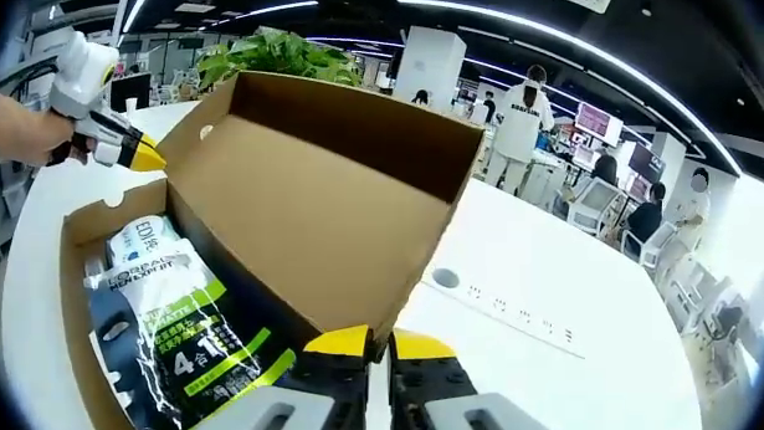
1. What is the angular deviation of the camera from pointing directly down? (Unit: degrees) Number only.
62
